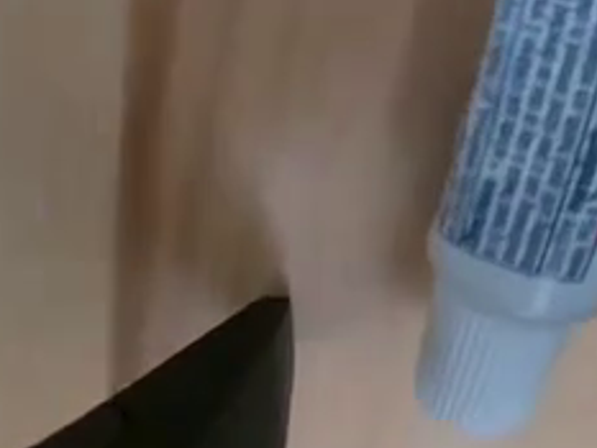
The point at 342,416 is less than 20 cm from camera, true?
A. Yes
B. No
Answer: A
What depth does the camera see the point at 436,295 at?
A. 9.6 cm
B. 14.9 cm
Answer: A
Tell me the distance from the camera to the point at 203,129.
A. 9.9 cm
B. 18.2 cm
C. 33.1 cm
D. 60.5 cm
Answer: A
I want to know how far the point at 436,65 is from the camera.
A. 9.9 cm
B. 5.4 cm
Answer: A
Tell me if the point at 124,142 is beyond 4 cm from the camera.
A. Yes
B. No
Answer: A
